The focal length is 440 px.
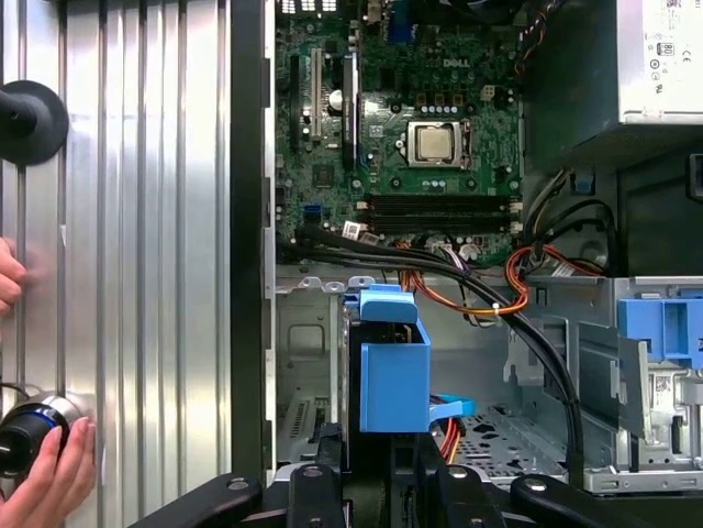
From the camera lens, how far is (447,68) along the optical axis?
1.418 feet

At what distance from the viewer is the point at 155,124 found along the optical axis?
0.44m

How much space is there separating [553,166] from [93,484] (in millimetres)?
544

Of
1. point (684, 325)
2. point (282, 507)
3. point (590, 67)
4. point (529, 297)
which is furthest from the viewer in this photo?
point (529, 297)

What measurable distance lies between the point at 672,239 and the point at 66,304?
57.0cm

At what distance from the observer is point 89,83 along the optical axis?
0.44 meters

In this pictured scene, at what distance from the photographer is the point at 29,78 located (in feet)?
1.43

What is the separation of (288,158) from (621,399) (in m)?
0.34

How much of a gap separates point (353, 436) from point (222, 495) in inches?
1.69

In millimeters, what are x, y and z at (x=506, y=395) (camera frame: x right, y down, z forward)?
(161, 130, 447)

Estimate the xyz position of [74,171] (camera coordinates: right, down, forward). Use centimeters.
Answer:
(-28.0, -9.9, 43.5)

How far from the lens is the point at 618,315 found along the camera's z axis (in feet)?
0.93

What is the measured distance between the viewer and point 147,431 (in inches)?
17.08

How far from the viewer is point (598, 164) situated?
40.0 centimetres

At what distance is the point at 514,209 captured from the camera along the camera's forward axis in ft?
1.38

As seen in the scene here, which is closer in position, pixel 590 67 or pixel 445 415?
pixel 445 415

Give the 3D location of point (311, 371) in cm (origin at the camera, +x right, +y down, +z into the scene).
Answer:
(-4.0, 10.3, 43.7)

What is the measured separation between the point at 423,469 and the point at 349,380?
0.03 m

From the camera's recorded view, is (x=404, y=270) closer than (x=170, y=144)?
Yes

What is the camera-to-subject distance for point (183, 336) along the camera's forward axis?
435 millimetres

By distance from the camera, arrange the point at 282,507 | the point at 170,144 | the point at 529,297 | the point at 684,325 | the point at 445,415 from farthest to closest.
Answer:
the point at 170,144
the point at 529,297
the point at 684,325
the point at 445,415
the point at 282,507

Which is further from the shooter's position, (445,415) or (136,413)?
(136,413)

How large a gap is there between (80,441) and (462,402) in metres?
0.36
